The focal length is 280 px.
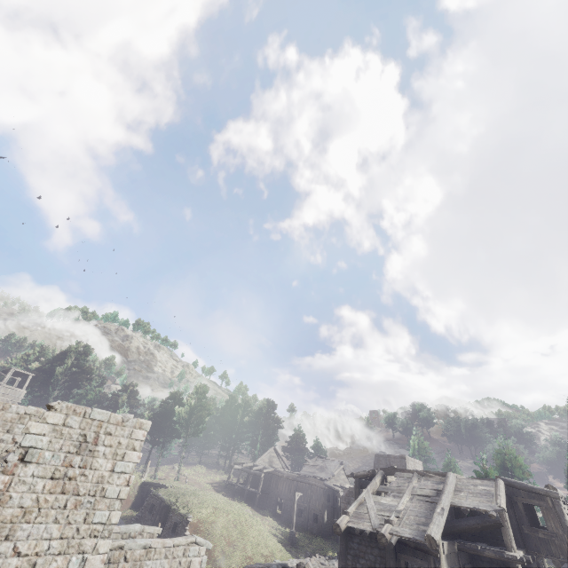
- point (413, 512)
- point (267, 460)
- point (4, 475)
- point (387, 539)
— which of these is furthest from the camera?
point (267, 460)

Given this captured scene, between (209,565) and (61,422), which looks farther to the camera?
(209,565)

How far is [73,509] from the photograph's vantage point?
34.6ft

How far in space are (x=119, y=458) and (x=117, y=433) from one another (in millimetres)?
991

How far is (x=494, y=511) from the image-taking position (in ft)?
45.6

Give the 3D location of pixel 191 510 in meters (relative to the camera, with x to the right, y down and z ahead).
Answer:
(-7.84, 19.16, 24.00)

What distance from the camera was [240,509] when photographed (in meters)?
27.0

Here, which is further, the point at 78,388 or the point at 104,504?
the point at 78,388

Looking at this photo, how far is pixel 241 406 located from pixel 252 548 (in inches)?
1705

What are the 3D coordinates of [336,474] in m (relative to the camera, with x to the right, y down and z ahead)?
(7.78, 28.05, 41.84)

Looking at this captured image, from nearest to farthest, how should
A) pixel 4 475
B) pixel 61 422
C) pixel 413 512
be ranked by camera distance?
pixel 4 475 < pixel 61 422 < pixel 413 512

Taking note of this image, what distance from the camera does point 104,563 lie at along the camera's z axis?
1075 cm

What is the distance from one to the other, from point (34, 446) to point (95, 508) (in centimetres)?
341

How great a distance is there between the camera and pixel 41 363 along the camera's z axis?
50.1 m

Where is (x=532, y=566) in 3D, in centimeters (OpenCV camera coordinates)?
(1218, 1388, 1395)

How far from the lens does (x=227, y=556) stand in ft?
75.0

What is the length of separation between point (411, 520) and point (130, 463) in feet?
46.1

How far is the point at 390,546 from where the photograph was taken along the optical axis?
13.3 metres

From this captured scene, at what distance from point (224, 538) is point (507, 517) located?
2102 centimetres

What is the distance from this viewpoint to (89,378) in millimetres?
48406

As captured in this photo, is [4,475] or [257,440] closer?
[4,475]

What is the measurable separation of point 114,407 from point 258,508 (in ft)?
104

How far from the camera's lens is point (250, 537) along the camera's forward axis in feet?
82.7
